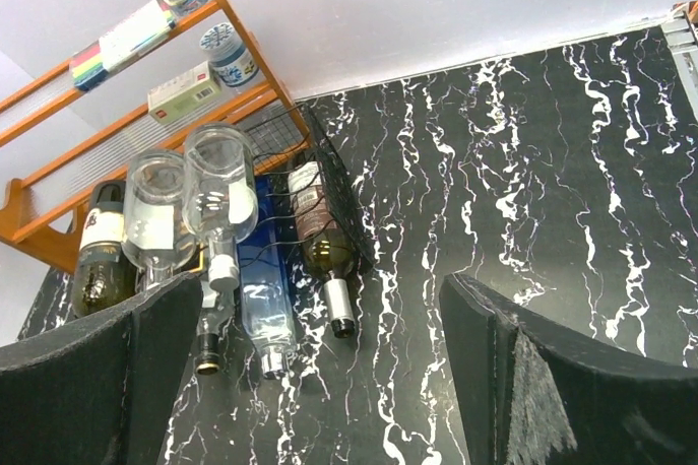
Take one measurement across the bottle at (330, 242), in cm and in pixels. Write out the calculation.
True size ~ 6.0 cm
Opposite edges: (304, 253), (346, 236)
Size in pixels = sqrt((346 - 304)**2 + (253 - 236)**2) = 45 px
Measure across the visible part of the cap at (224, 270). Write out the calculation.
True size ~ 4.2 cm
Opposite edges: (224, 254), (224, 291)
Size in pixels = 291 - 254 = 37 px
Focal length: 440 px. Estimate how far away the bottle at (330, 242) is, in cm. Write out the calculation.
Distance from the camera = focal length * true size / size in pixels = 440 * 6.0 / 45 = 58.7 cm
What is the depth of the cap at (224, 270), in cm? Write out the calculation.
Distance from the camera = focal length * true size / size in pixels = 440 * 4.2 / 37 = 49.9 cm
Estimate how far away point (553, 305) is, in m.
0.506
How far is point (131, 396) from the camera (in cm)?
10.0
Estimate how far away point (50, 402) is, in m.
0.071
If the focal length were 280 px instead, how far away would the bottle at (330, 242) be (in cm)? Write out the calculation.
Distance from the camera = focal length * true size / size in pixels = 280 * 6.0 / 45 = 37.3 cm
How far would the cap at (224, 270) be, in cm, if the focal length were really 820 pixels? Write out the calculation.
Distance from the camera = focal length * true size / size in pixels = 820 * 4.2 / 37 = 93.1 cm
